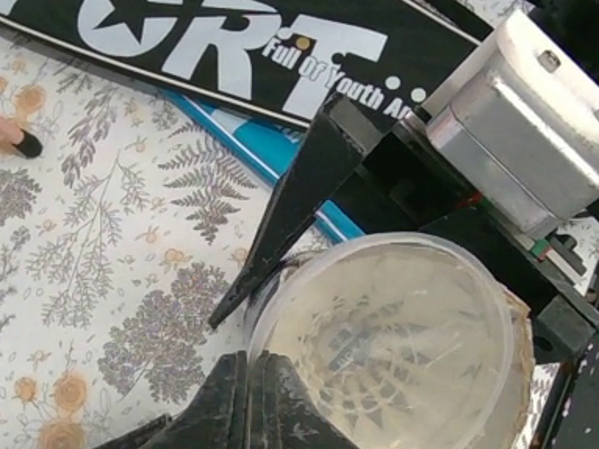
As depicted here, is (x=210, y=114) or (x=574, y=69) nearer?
(x=574, y=69)

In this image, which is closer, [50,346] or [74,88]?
[50,346]

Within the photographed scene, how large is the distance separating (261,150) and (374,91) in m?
0.110

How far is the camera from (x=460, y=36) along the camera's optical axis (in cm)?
61.9

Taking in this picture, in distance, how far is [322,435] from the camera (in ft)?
0.307

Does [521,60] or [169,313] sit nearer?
[521,60]

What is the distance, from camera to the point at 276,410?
0.339ft

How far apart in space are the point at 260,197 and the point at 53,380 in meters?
0.233

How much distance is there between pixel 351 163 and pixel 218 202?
37.6cm

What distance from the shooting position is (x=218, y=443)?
0.089 metres

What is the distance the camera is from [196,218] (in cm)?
58.5

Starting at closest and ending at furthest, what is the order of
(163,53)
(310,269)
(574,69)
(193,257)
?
(310,269) < (574,69) < (193,257) < (163,53)

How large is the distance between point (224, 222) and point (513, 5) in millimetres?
331

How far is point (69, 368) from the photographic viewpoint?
0.544 meters

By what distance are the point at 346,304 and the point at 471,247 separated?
0.286 feet

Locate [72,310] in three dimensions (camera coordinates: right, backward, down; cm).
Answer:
(-19.4, -56.2, 7.4)

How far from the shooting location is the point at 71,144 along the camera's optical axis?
0.617 m

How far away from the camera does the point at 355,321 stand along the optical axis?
0.529ft

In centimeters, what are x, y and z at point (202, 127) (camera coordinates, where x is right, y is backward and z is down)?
(-8.8, -61.1, -8.6)

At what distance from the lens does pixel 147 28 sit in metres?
0.624

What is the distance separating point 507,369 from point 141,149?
502 millimetres

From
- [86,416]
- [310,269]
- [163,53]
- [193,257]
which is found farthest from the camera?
[163,53]

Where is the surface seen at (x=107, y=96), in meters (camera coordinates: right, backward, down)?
(-0.180, -0.632, -0.119)
